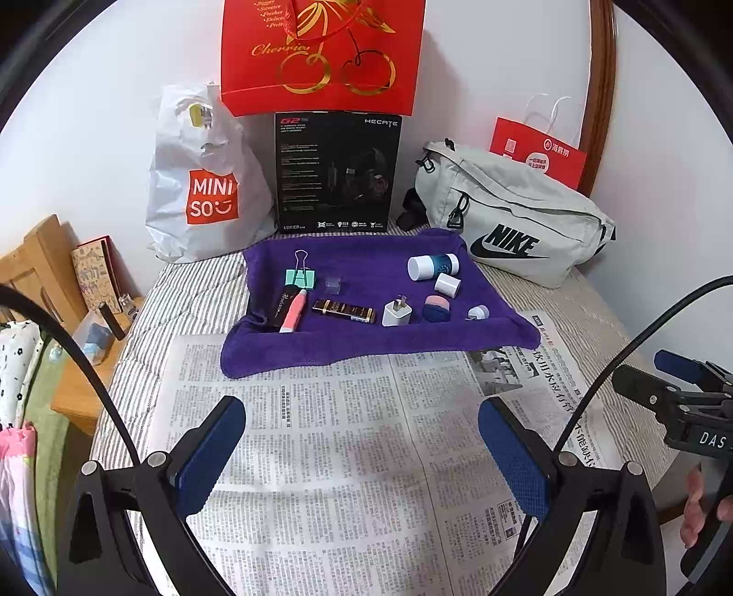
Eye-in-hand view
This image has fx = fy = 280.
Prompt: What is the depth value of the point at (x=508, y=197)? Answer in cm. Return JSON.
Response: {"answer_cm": 42.3}

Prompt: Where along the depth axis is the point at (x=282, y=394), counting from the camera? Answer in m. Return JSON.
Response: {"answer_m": 0.279}

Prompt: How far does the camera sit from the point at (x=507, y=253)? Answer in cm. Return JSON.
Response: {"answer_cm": 44.2}

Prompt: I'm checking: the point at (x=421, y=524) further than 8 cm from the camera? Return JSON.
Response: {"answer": true}

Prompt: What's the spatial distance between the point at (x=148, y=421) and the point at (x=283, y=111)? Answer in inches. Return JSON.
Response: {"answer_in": 18.3}

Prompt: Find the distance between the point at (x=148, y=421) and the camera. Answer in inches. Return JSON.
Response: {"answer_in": 9.0}

